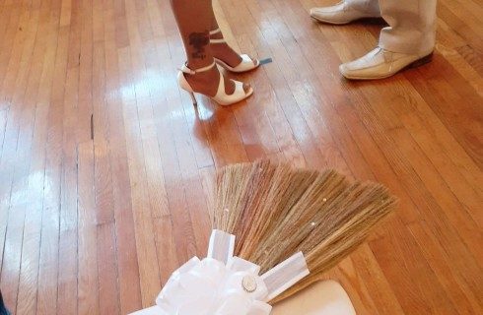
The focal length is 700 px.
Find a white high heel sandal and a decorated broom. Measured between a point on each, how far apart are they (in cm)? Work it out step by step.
White high heel sandal: at (221, 87), depth ≈ 196.3 cm
Decorated broom: at (296, 214), depth ≈ 135.6 cm
Gap across the image ≈ 34.7 cm
Depth gap = 196.3 − 135.6 = 60.7 cm
Straight-line distance = √(gap across the image² + depth gap²) = √(34.7² + 60.7²) = 69.9 cm
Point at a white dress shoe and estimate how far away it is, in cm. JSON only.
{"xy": [382, 64], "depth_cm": 200.6}
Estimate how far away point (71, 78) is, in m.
2.229
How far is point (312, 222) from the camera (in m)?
1.342
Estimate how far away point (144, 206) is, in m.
1.789
